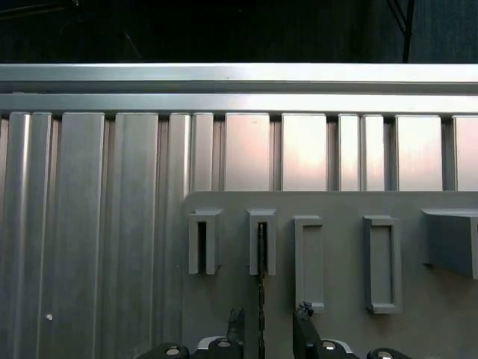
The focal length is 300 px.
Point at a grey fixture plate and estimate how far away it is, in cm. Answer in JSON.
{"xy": [432, 323], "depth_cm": 19.4}
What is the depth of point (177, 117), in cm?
20.6
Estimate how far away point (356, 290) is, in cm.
19.5
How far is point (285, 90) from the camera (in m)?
0.211
